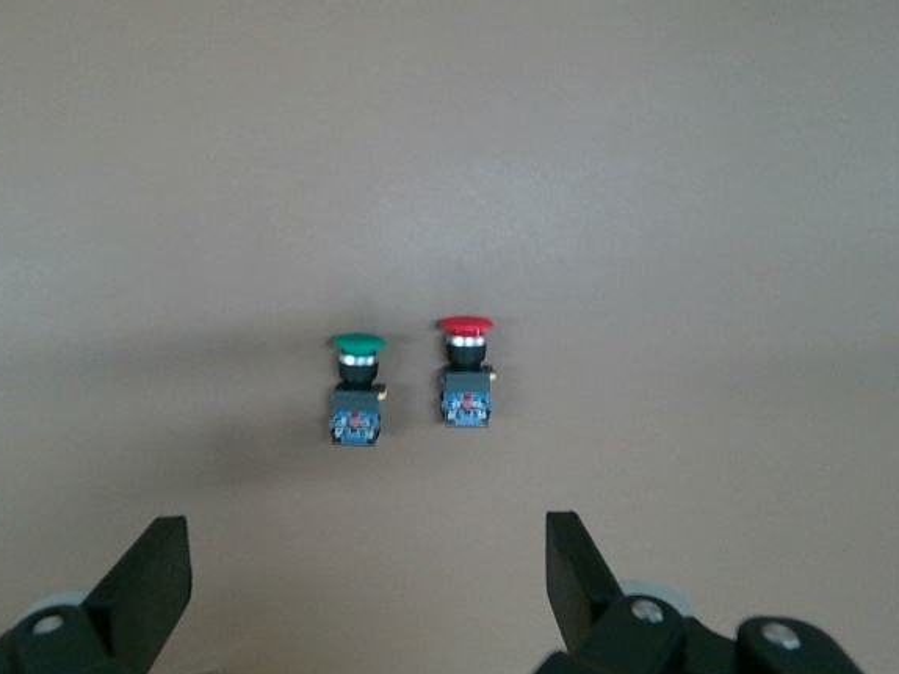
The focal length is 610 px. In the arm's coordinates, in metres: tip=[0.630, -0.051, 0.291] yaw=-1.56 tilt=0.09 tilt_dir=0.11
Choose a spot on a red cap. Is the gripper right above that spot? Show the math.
Red cap: pixel (458, 325)
Going straight down, the gripper lands at: (393, 370)
Error right in the image ≈ 0.048 m
Error up in the image ≈ 0.035 m
Image right, in the arm's axes = (cos(yaw), sin(yaw)) = (cos(-1.56), sin(-1.56)) = (0.011, -1.000)
Image up, in the arm's axes = (-sin(yaw), cos(yaw)) = (1.000, 0.011)
Move = error right × image right + error up × image up = 0.048 × (0.011, -1.000) + 0.035 × (1.000, 0.011) = (0.036, -0.048) m
Target = tip + move = (0.630, -0.051) + (0.036, -0.048) = (0.666, -0.099) m
Distance to move = √(0.036² + (-0.048)²) = 0.060 m
Lined up (within 0.02 m)? 0.060 ≥ 0.02, so no
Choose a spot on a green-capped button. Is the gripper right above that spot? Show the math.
Green-capped button: pixel (357, 344)
Going straight down, the gripper lands at: (393, 370)
Error right in the image ≈ -0.025 m
Error up in the image ≈ 0.023 m
Image right, in the arm's axes = (cos(yaw), sin(yaw)) = (cos(-1.56), sin(-1.56)) = (0.011, -1.000)
Image up, in the arm's axes = (-sin(yaw), cos(yaw)) = (1.000, 0.011)
Move = error right × image right + error up × image up = -0.025 × (0.011, -1.000) + 0.023 × (1.000, 0.011) = (0.023, 0.025) m
Target = tip + move = (0.630, -0.051) + (0.023, 0.025) = (0.653, -0.026) m
Distance to move = √(0.023² + 0.025²) = 0.034 m
Lined up (within 0.02 m)? 0.034 ≥ 0.02, so no
